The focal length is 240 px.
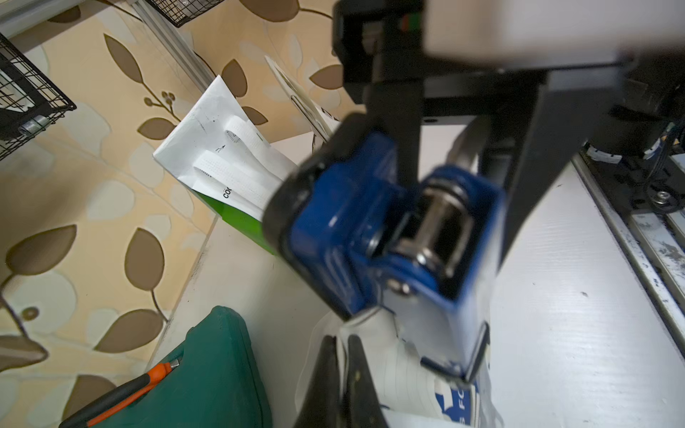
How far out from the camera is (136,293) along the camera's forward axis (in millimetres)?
453

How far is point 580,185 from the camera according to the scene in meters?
0.33

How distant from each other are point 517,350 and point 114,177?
2.212 ft

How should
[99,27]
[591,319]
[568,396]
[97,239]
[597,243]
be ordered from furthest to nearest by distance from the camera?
1. [99,27]
2. [97,239]
3. [597,243]
4. [591,319]
5. [568,396]

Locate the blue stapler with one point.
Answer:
(333, 230)

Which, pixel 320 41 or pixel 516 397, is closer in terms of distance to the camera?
pixel 516 397

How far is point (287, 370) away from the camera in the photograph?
1.106 feet

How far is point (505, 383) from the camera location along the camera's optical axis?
0.25 metres

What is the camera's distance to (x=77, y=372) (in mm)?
371

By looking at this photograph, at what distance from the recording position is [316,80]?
63.0 cm

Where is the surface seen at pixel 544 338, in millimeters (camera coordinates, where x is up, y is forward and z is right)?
(-126, 256, 218)

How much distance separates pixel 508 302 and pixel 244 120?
395 millimetres

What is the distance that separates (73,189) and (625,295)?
763 mm

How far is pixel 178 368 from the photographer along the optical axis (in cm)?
33.9

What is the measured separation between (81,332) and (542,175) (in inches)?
23.64

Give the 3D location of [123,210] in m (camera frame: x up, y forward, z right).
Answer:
(0.006, 0.451, -0.413)

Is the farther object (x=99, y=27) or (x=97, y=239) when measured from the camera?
(x=99, y=27)

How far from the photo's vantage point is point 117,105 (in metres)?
0.46
